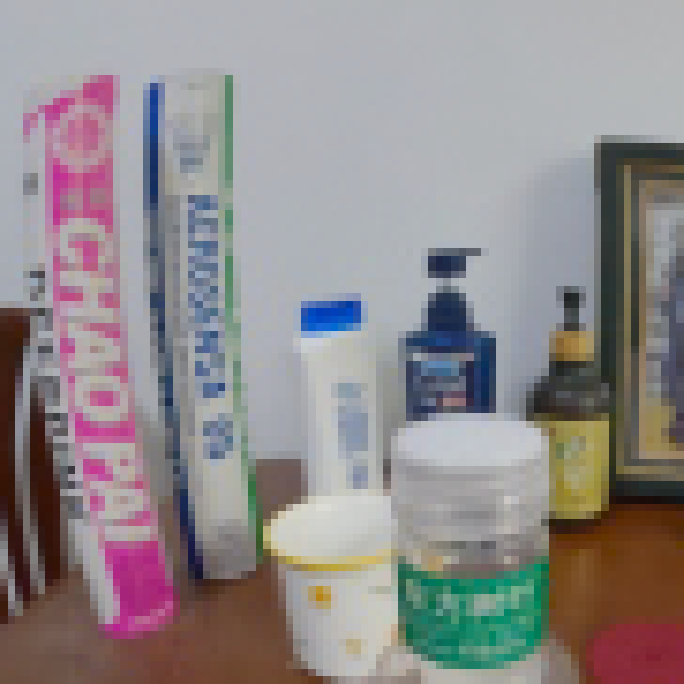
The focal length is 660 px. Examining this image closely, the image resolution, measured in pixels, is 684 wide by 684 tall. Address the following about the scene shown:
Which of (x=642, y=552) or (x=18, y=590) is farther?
(x=18, y=590)

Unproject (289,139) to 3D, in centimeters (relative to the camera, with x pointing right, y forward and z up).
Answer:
(-6.8, 71.7, 23.0)

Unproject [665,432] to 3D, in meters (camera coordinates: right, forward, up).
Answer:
(0.295, 0.548, -0.076)

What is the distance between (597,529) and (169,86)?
0.495 meters

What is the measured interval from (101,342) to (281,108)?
0.416 m

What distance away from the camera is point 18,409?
759mm

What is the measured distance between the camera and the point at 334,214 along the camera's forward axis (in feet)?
2.342

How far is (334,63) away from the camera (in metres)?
0.689

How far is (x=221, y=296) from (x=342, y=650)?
25.5cm

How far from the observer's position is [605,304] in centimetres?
56.1

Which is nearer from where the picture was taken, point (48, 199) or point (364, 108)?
point (48, 199)

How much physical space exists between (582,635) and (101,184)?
0.422 metres

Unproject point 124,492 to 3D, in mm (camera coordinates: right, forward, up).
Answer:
(-148, 414, -91)

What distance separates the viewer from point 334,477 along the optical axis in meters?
0.522

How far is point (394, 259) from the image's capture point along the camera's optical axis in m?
0.699

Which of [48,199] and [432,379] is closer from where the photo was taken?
[48,199]

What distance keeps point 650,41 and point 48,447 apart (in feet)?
2.656

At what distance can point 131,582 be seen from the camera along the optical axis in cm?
41.9

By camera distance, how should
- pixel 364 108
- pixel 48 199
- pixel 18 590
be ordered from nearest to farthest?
pixel 48 199
pixel 364 108
pixel 18 590

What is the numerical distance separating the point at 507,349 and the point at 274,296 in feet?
0.879

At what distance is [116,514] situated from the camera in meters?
0.412

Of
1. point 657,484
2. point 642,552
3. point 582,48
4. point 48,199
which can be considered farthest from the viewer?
point 582,48

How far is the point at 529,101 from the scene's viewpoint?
0.628 metres
